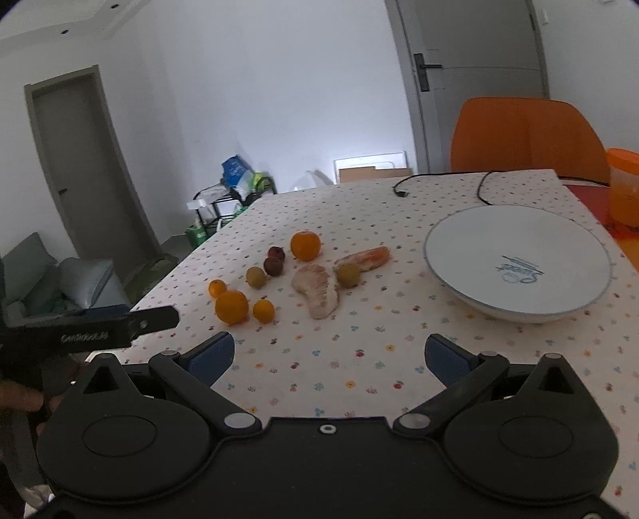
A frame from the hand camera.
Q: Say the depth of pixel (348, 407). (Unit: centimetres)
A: 20.3 centimetres.
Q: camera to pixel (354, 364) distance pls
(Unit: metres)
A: 0.238 metres.
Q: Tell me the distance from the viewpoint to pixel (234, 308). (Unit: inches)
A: 12.1 inches.
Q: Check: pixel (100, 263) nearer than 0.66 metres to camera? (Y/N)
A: N.
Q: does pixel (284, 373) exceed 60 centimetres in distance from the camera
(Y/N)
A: N.
